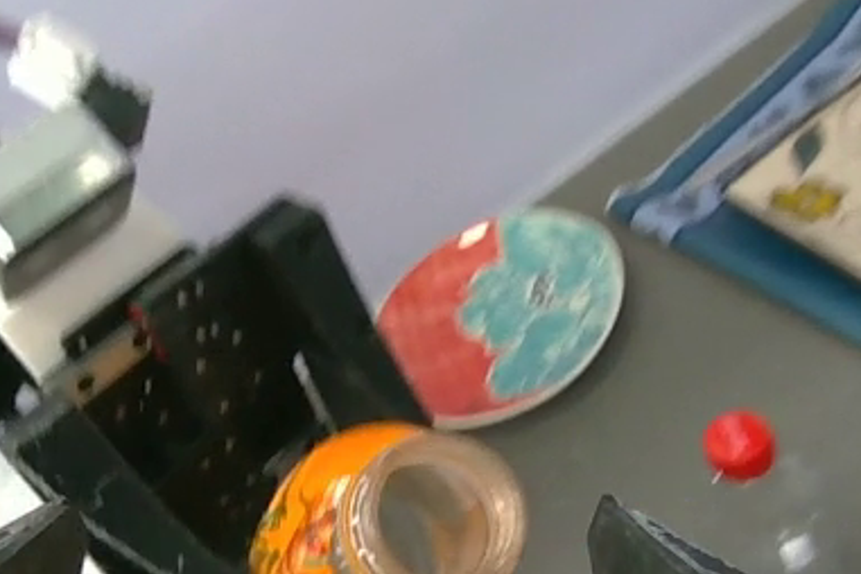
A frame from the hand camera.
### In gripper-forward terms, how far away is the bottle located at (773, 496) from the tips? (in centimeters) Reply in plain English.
The axial distance from the jaws to the bottle located at (773, 496) is 14.7 centimeters.

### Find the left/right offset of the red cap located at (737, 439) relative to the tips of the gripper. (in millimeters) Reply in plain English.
With respect to the gripper tips, the lateral displacement of the red cap located at (737, 439) is 173 millimeters right.

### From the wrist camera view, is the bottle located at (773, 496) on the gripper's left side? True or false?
false

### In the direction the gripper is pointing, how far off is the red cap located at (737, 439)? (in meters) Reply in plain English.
Moving straight along its axis, the tool tip reaches the level of the red cap located at (737, 439) after 0.159 meters.

